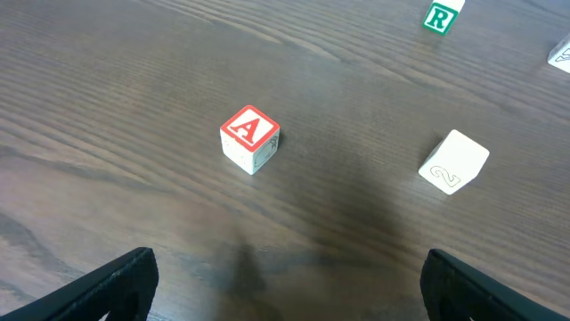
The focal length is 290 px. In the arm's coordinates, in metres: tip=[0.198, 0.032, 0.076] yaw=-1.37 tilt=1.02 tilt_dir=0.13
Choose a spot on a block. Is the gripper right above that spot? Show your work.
Block: pixel (451, 166)
Going straight down, the gripper lands at: (268, 297)
Error right in the picture ≈ 0.123 m
Error up in the picture ≈ 0.083 m
Picture right, in the arm's axes = (cos(yaw), sin(yaw)) = (cos(-1.37), sin(-1.37)) = (0.199, -0.980)
Picture up, in the arm's axes = (-sin(yaw), cos(yaw)) = (0.980, 0.199)
Move = error right × picture right + error up × picture up = 0.123 × (0.199, -0.980) + 0.083 × (0.980, 0.199) = (0.106, -0.104) m
New position = tip + move = (0.198, 0.032) + (0.106, -0.104) = (0.304, -0.072) m
Length of the move = √(0.106² + (-0.104)²) = 0.148 m
Lined up (within 0.02 m)? 0.148 ≥ 0.02, so no
